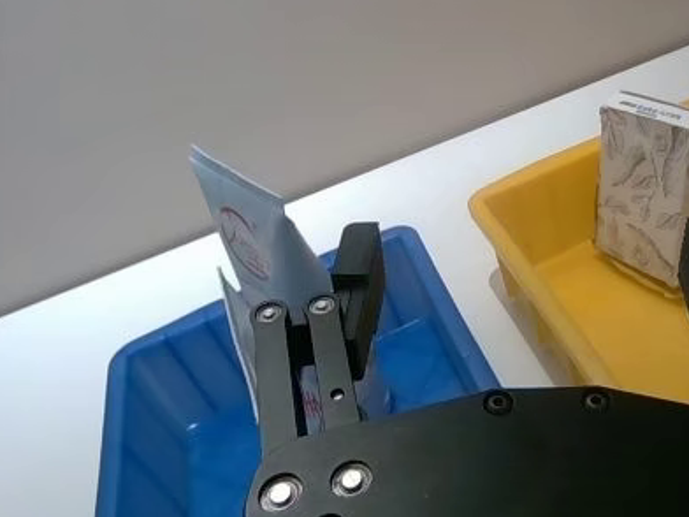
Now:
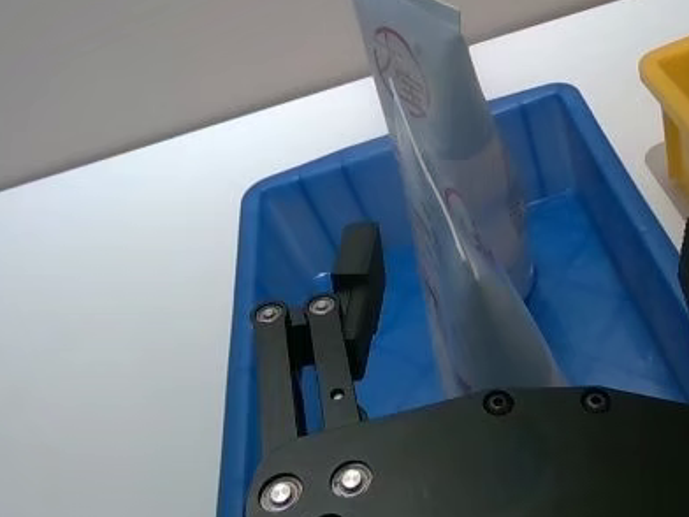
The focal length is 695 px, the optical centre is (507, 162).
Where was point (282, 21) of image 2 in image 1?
[147, 182]
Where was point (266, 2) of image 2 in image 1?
[131, 166]
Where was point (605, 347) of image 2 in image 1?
hidden
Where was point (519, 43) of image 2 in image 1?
[378, 179]
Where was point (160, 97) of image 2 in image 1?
[25, 265]
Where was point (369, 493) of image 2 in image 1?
on the gripper
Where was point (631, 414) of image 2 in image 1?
on the gripper
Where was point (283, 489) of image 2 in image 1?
on the gripper
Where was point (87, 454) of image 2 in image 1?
out of view
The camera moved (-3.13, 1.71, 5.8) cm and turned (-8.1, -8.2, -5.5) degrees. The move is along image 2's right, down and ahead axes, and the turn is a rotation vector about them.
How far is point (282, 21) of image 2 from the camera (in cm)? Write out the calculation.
Same point in image 1: (147, 182)
Lens distortion: small
Corrected for the turn = (147, 182) rotated by (8.1, 8.2, 5.5) degrees = (267, 57)
Parallax in y = 57 - 21 = 36 px
Pixels from centre = 57 - 162 = -105 px
Depth = (focal length × move down - pixels from centre × move ahead) / parallax = (695 × 1.71 - (-105) × 5.8) / 36 = (1188.45 - (-609)) / 36 = 1797.45 / 36 = 49.9 cm
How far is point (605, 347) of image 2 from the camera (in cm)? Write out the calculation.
Same point in image 1: hidden, so can't triangulate
Estimated depth ≈ 32.0 cm
